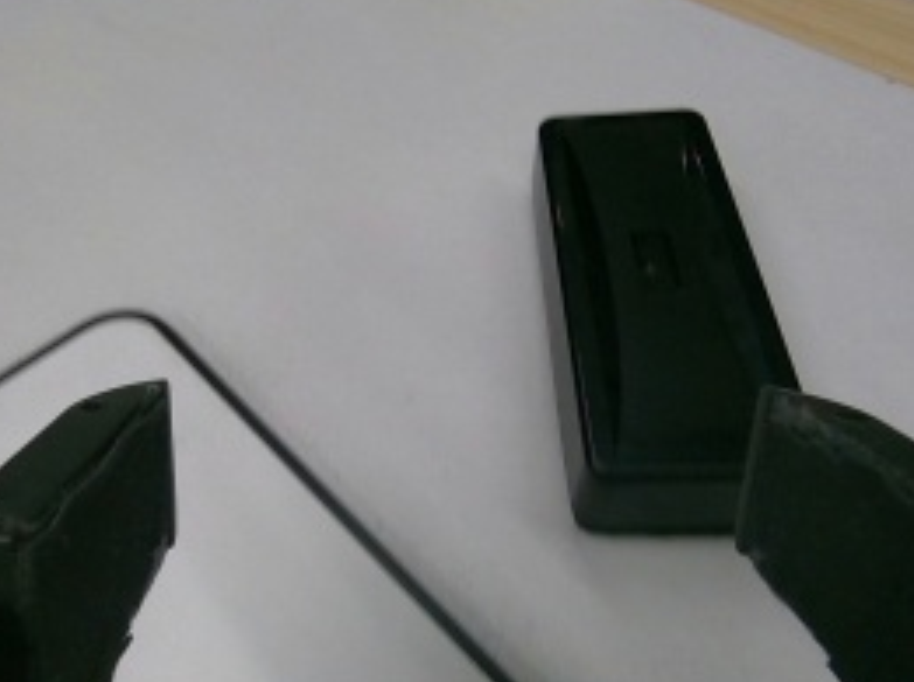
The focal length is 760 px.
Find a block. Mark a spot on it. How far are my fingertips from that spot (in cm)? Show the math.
Where the fingertips would meet: at (440, 411), depth ≈ 11.2 cm
Block: at (656, 299), depth ≈ 18.2 cm
Ahead = object depth - fingertip depth = 18.2 - 11.2 = 7.0 cm
Right of the fingertips ≈ 5.7 cm
Down from the fingertips ≈ -2.3 cm
Straight-line distance = √(ahead² + right² + down²) = √(7.0² + 5.7² + (-2.3)²) = 9.3 cm
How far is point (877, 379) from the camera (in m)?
0.20
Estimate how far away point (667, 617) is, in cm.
16.5
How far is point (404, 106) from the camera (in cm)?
28.3
